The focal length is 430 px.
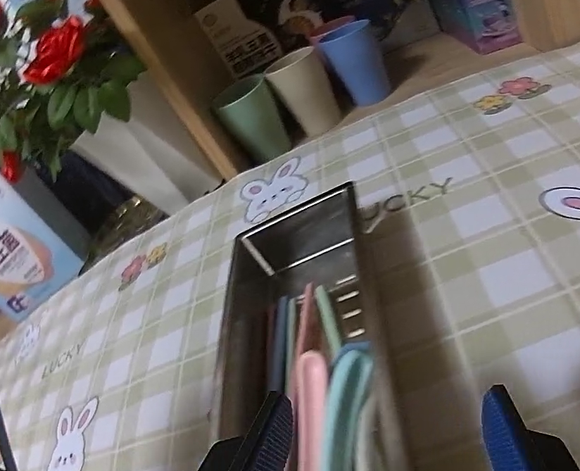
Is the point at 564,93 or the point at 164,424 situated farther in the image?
the point at 564,93

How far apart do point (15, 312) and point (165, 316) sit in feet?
2.031

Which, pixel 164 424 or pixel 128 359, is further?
pixel 128 359

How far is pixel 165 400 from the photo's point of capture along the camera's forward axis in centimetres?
29.7

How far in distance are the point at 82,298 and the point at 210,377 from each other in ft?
1.133

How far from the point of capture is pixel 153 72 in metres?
0.440

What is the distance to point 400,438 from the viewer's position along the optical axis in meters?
0.147

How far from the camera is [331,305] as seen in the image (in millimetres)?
271

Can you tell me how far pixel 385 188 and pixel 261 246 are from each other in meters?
0.110

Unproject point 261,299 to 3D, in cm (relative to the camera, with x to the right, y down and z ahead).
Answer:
(-2.0, 4.4, 30.2)

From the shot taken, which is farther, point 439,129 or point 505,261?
point 439,129

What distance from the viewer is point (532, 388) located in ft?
0.542

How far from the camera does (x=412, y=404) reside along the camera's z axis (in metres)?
0.194

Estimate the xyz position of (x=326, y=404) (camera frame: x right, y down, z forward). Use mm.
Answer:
(15, 76, 185)

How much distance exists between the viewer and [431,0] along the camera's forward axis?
624 millimetres

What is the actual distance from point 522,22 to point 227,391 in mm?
550

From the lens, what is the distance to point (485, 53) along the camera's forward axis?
51.4 centimetres

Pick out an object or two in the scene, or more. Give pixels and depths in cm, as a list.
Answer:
- tray [248, 309]: 28.0 cm
